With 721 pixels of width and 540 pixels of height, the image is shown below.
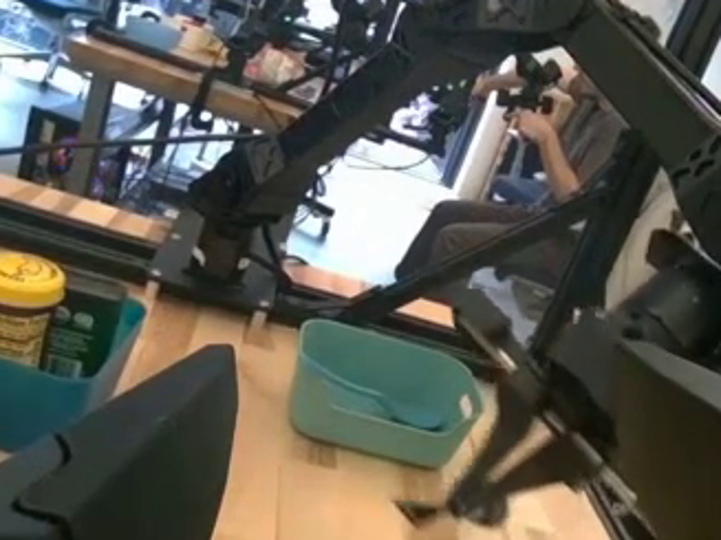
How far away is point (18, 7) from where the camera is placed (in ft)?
12.58

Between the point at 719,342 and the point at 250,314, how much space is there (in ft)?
1.45

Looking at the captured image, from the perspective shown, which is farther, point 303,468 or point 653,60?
point 303,468

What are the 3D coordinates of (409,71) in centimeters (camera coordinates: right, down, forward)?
(3.7, -15.3, 54.5)

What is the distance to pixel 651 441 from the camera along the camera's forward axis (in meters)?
0.10

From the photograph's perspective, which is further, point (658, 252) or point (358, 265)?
point (358, 265)

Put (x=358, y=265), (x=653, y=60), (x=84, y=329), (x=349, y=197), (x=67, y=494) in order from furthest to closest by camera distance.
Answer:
(x=349, y=197) → (x=358, y=265) → (x=84, y=329) → (x=653, y=60) → (x=67, y=494)

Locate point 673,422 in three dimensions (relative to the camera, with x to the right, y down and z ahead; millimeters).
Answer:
(39, 19, 89)

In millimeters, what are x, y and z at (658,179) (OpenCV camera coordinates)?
(290, -88, 687)

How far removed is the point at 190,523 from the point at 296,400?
0.48m

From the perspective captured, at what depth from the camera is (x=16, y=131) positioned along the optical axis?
137.37 inches

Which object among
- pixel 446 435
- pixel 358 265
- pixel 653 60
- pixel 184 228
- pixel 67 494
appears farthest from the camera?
pixel 358 265

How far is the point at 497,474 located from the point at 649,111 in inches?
9.19

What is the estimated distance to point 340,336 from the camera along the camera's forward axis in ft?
2.07

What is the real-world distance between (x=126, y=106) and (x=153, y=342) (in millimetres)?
2116

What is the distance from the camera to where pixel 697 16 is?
2.148 ft

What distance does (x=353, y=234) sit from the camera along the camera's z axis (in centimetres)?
335.4

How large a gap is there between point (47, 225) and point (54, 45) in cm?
363.3

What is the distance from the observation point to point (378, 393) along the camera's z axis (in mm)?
637

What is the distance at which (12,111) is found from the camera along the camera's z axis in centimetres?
376.1

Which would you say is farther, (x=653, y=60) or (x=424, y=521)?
(x=424, y=521)

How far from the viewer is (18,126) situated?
3.57 meters

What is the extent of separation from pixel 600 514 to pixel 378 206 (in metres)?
3.28
